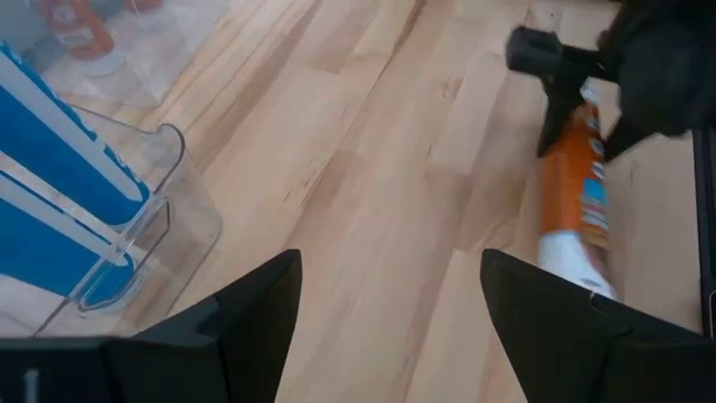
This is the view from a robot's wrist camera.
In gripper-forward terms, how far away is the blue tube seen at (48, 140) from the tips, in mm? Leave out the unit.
129
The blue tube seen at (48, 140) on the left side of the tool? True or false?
true
